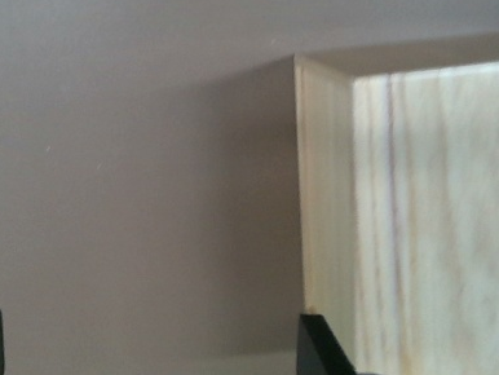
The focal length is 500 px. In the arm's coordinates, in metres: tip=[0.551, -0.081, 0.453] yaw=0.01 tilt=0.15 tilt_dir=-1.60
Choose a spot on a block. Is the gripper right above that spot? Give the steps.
Block: pixel (446, 148)
Where the gripper would land: (176, 115)
Gap right in the image ≈ 0.223 m
Gap up in the image ≈ 0.004 m
Image right, in the arm's axes = (cos(yaw), sin(yaw)) = (cos(0.01), sin(0.01)) = (1.000, 0.010)
Image up, in the arm's axes = (-sin(yaw), cos(yaw)) = (-0.010, 1.000)
Move = gap right × image right + gap up × image up = 0.223 × (1.000, 0.010) + 0.004 × (-0.010, 1.000) = (0.223, 0.006) m
Goal = tip + move = (0.551, -0.081) + (0.223, 0.006) = (0.774, -0.075) m
Length of the move = √(0.223² + 0.006²) = 0.223 m
Lined up (within 0.02 m)? 0.223 ≥ 0.02, so no
